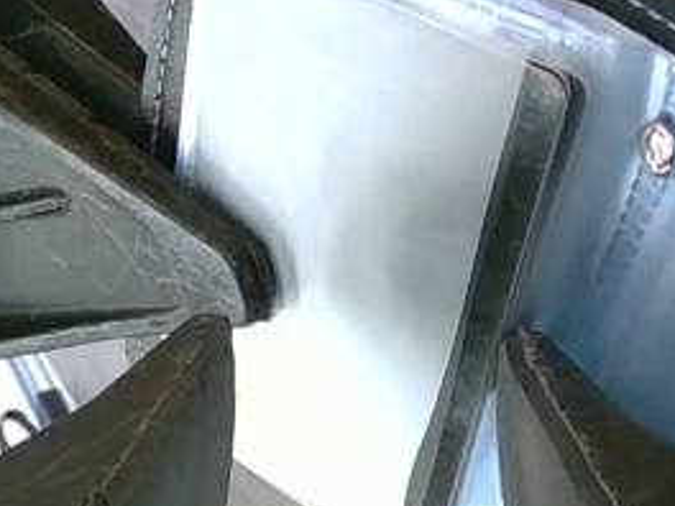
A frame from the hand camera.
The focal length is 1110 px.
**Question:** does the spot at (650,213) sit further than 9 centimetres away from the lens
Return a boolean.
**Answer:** true

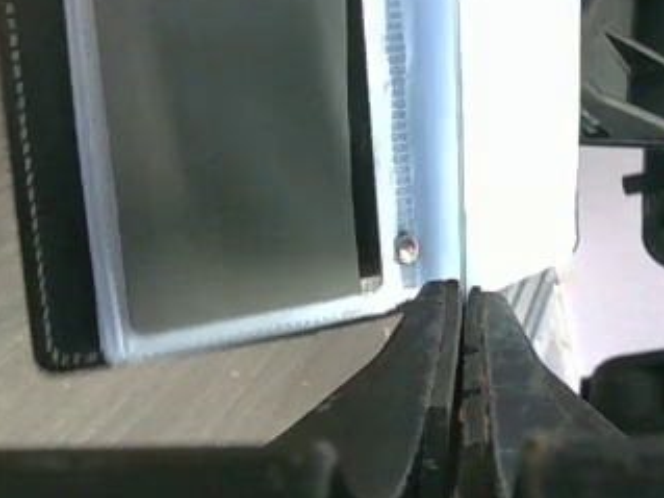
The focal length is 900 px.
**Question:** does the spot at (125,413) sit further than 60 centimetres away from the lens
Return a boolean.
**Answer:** false

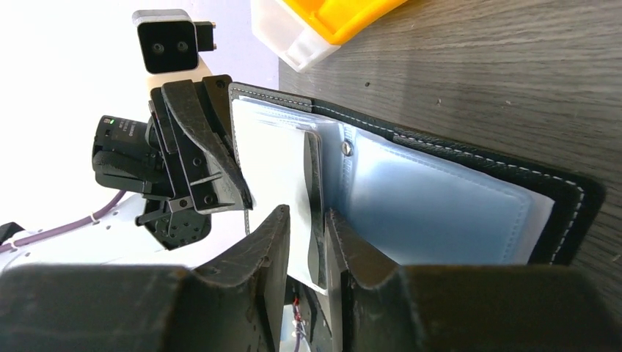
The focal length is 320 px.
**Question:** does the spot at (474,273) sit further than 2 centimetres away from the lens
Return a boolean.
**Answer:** true

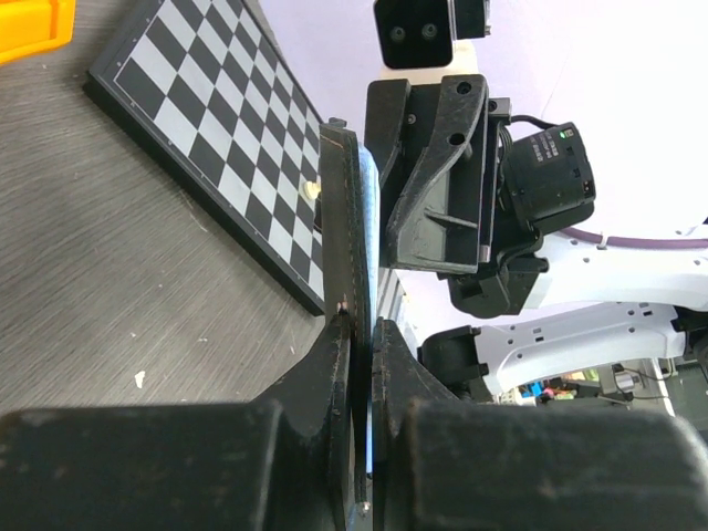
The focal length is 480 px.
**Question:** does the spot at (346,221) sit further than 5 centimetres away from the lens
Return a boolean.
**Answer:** true

